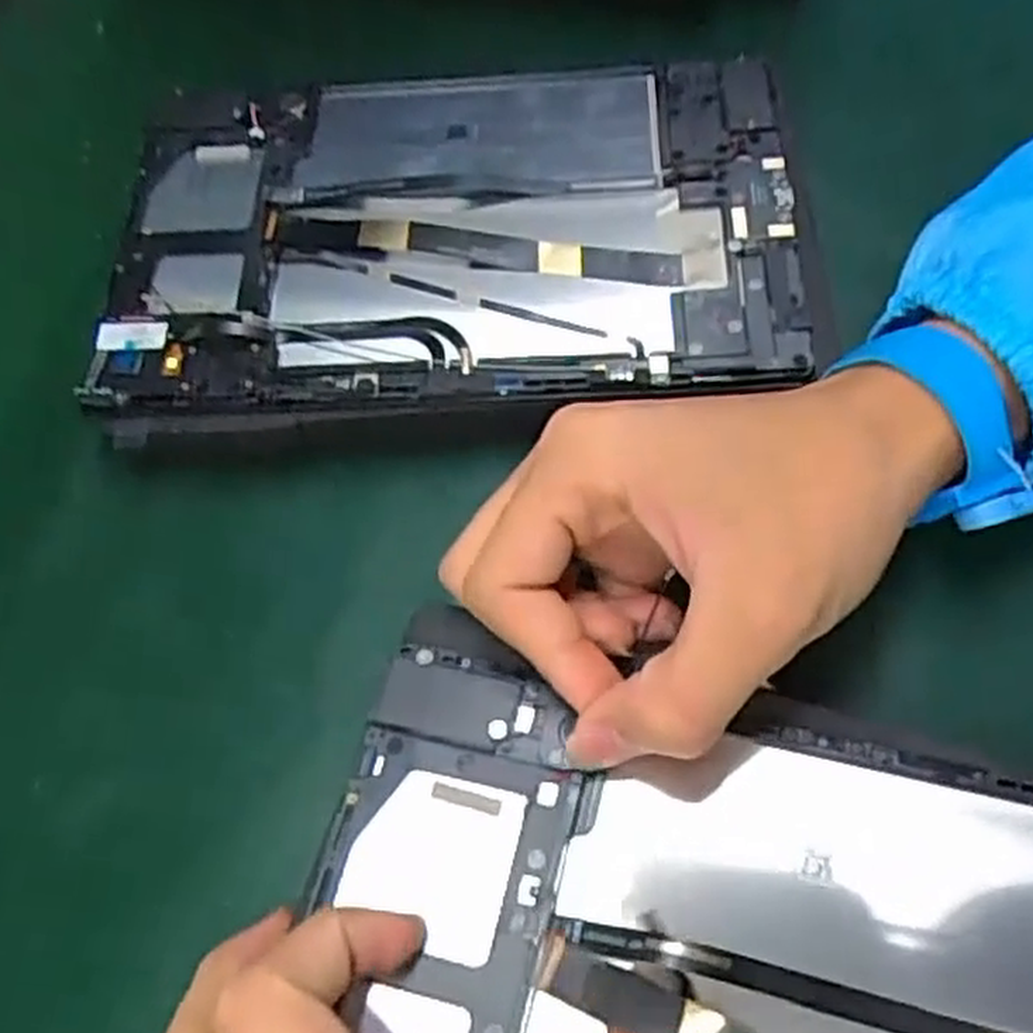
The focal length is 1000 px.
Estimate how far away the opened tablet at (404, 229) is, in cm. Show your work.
Edges: (107, 284), (805, 219)
Actual size ≈ 24.7 cm
Size in pixels = √((805 − 107)² + (284 − 219)²) = 701 px
Depth = focal length × actual size ÷ size in pixels = 1000 × 24.7 ÷ 701 = 35.2 cm
